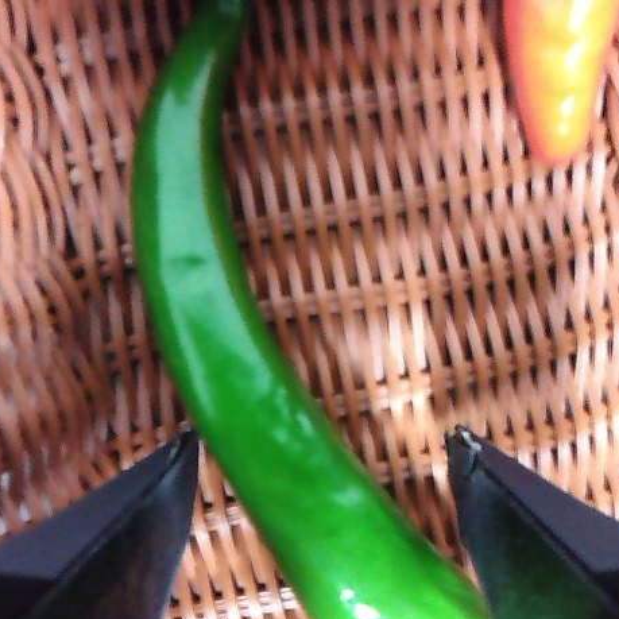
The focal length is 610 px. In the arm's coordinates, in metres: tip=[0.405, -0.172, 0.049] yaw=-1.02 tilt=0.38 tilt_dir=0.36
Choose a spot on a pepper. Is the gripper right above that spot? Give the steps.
Pepper: pixel (371, 580)
Going straight down, the gripper lands at: (330, 471)
Error right in the picture ~ 0.008 m
Error up in the picture ~ -0.020 m
Picture right, in the arm's axes = (cos(yaw), sin(yaw)) = (cos(-1.02), sin(-1.02)) = (0.523, -0.852)
Picture up, in the arm's axes = (-sin(yaw), cos(yaw)) = (0.852, 0.523)
Move = error right * picture right + error up * picture up = 0.008 * (0.523, -0.852) + (-0.020) * (0.852, 0.523) = (-0.013, -0.017) m
New position = tip + move = (0.405, -0.172) + (-0.013, -0.017) = (0.392, -0.189) m
Length of the move = sqrt((-0.013)**2 + (-0.017)**2) = 0.021 m
Lined up (within 0.02 m)? 0.021 >= 0.02, so no
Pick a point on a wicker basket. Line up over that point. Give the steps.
Wicker basket: pixel (445, 282)
Going straight down, the gripper lands at: (330, 471)
Error right in the picture ~ 0.030 m
Error up in the picture ~ 0.040 m
Picture right, in the arm's axes = (cos(yaw), sin(yaw)) = (cos(-1.02), sin(-1.02)) = (0.523, -0.852)
Picture up, in the arm's axes = (-sin(yaw), cos(yaw)) = (0.852, 0.523)
Move = error right * picture right + error up * picture up = 0.030 * (0.523, -0.852) + 0.040 * (0.852, 0.523) = (0.050, -0.005) m
New position = tip + move = (0.405, -0.172) + (0.050, -0.005) = (0.455, -0.177) m
Length of the move = sqrt(0.050**2 + (-0.005)**2) = 0.050 m
Lined up before moving (within 0.02 m)? 0.050 >= 0.02, so no
